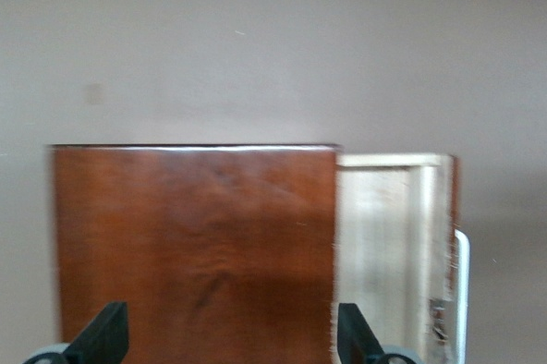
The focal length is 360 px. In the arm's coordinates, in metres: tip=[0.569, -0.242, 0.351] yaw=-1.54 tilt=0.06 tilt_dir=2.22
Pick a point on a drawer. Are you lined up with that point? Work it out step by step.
Drawer: at (391, 241)
Where the gripper would land: (250, 231)
Offset right in the picture ≈ 0.153 m
Offset up in the picture ≈ -0.038 m
Picture right, in the arm's axes = (cos(yaw), sin(yaw)) = (cos(-1.54), sin(-1.54)) = (0.031, -1.000)
Picture up, in the arm's axes = (-sin(yaw), cos(yaw)) = (1.000, 0.031)
Move = offset right × picture right + offset up × picture up = 0.153 × (0.031, -1.000) + (-0.038) × (1.000, 0.031) = (-0.033, -0.154) m
Target = tip + move = (0.569, -0.242) + (-0.033, -0.154) = (0.536, -0.396) m
Distance to move = √((-0.033)² + (-0.154)²) = 0.157 m
Lined up (within 0.02 m)? 0.157 ≥ 0.02, so no
